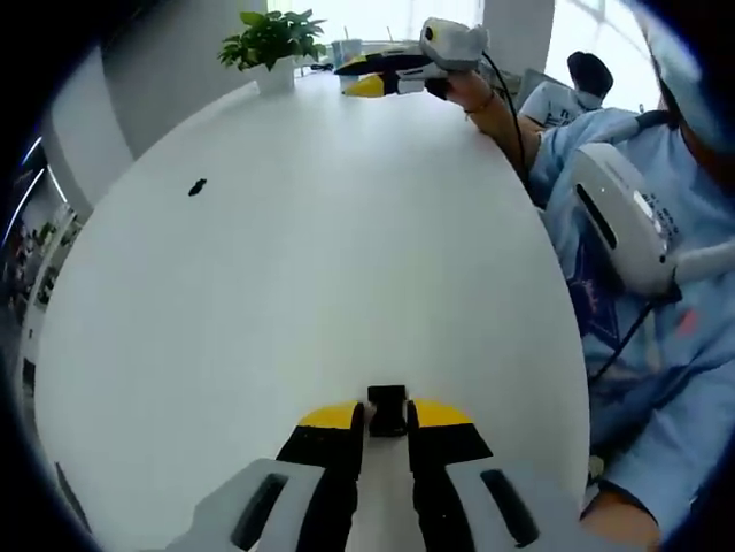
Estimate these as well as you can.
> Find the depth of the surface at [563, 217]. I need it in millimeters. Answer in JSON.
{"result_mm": 201}
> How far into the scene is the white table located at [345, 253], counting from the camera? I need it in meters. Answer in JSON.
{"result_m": 0.174}
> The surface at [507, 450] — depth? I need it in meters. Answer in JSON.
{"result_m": 0.102}
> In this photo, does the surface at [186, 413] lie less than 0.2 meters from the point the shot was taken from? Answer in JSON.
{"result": true}
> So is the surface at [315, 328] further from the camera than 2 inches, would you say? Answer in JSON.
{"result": true}
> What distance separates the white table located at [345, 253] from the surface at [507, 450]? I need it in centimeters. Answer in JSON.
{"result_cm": 16.8}
